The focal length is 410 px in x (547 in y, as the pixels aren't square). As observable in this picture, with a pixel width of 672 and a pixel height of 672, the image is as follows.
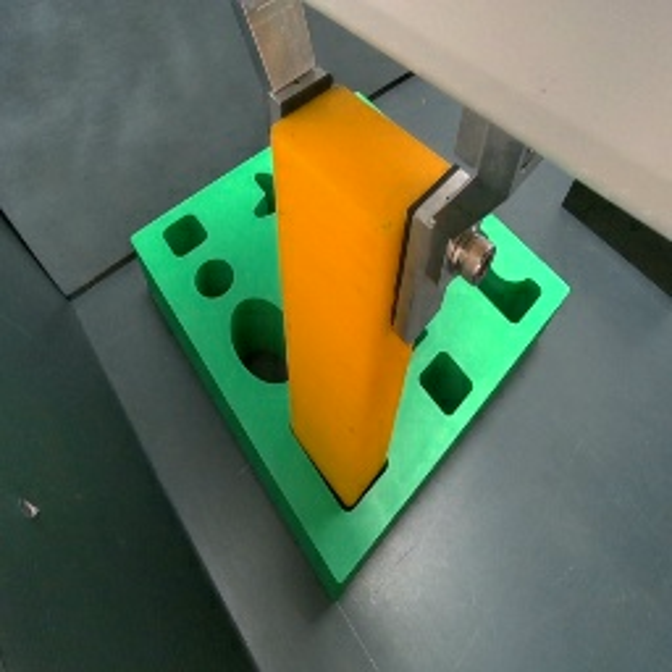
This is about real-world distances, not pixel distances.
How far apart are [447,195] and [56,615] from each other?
16.0cm

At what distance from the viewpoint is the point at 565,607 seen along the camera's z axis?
0.254 metres

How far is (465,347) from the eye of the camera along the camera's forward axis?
0.273m

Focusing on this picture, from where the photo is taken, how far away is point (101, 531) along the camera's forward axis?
187 mm

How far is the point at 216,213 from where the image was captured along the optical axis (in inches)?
12.31

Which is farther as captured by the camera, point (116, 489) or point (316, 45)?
point (316, 45)

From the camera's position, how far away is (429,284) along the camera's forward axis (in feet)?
0.391

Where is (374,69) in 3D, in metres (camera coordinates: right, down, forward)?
(0.052, -0.229, 0.463)

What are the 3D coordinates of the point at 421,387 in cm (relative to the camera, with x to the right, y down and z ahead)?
(5.8, 2.3, 25.8)

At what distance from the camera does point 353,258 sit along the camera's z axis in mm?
121

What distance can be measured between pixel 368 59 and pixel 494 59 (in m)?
0.434

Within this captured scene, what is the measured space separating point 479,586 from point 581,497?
0.093 meters

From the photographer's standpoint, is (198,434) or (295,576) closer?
(295,576)

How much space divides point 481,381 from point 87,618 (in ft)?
0.738

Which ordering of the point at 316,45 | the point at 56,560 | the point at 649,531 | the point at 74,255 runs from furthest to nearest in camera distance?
the point at 316,45 → the point at 74,255 → the point at 649,531 → the point at 56,560

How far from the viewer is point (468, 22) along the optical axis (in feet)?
0.239

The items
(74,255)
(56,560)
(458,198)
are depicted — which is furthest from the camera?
(74,255)

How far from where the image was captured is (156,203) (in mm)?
361

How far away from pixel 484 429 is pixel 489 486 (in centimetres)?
3.3

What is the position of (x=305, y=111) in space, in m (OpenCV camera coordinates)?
(-0.007, -0.054, 0.129)

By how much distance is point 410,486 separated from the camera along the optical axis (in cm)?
23.1

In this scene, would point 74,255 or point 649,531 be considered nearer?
point 649,531

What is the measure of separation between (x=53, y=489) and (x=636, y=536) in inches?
13.60
